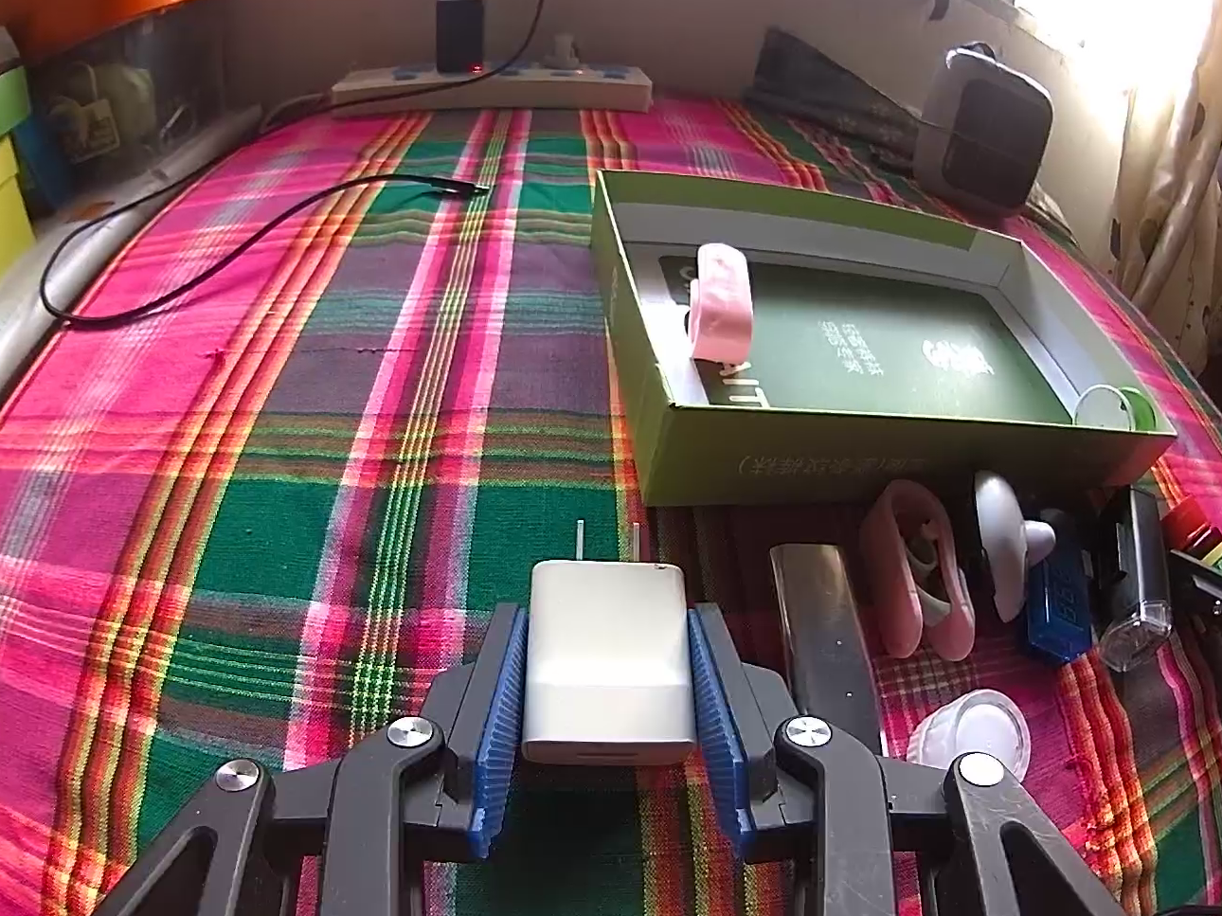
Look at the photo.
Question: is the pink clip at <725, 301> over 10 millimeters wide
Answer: yes

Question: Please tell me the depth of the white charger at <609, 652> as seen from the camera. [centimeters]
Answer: about 10.7 centimeters

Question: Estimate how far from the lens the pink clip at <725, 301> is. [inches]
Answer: about 7.0 inches

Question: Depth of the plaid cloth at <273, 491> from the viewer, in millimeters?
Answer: about 144 millimeters

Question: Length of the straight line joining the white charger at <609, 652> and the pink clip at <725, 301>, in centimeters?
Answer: about 11.9 centimeters

